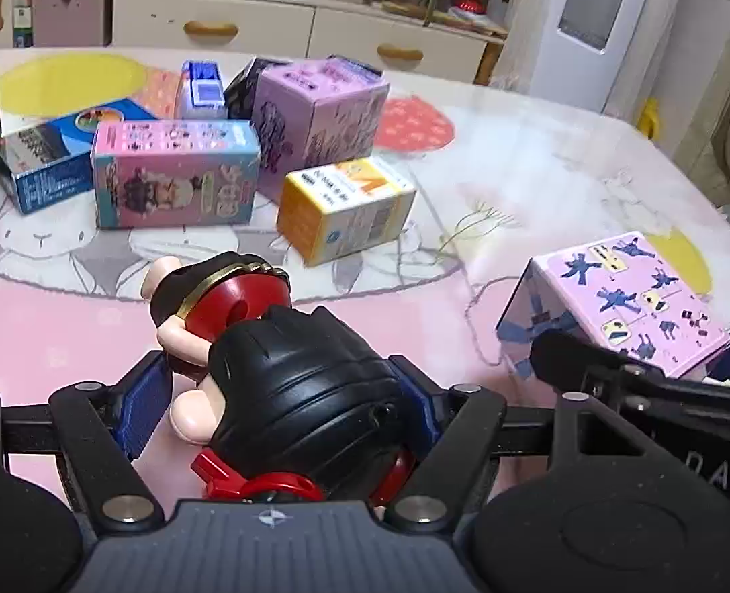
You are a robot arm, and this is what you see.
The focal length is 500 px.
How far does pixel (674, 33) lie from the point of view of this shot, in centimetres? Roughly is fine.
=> 116 centimetres
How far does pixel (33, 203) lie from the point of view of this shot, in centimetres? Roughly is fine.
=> 21 centimetres
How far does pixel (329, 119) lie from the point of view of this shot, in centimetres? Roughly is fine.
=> 24 centimetres
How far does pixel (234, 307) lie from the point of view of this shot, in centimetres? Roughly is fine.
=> 13 centimetres
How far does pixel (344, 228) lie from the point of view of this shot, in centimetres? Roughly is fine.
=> 23 centimetres
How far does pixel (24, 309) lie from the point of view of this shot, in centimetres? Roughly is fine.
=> 17 centimetres
